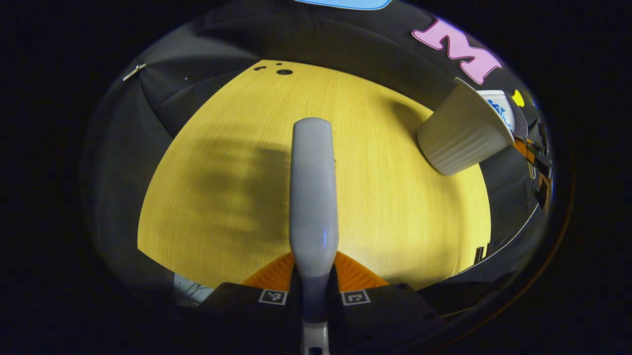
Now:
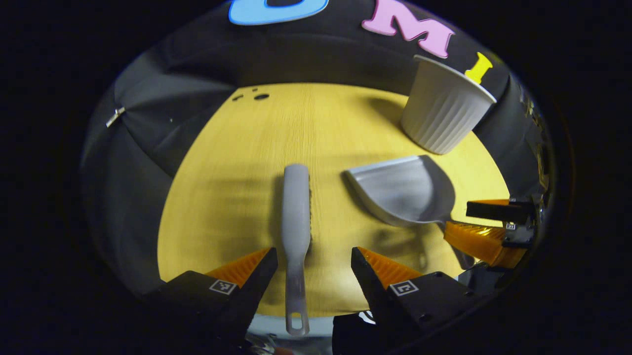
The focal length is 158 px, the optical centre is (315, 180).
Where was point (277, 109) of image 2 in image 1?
[298, 88]
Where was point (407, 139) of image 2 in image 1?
[417, 150]
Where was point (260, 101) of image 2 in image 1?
[282, 76]
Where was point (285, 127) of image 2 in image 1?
[304, 107]
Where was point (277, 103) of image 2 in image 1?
[299, 82]
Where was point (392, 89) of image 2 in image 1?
[416, 99]
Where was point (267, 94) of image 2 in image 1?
[291, 71]
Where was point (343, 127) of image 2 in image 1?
[361, 121]
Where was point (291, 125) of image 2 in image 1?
[309, 106]
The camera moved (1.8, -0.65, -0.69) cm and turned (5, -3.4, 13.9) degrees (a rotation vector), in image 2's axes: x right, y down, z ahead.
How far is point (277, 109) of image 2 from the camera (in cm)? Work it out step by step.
Match in image 1: (298, 88)
Lens distortion: too large to triangulate
Estimated depth ≈ 31.0 cm
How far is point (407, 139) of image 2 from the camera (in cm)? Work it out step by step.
Match in image 1: (417, 150)
Lens distortion: too large to triangulate
Estimated depth ≈ 28.6 cm
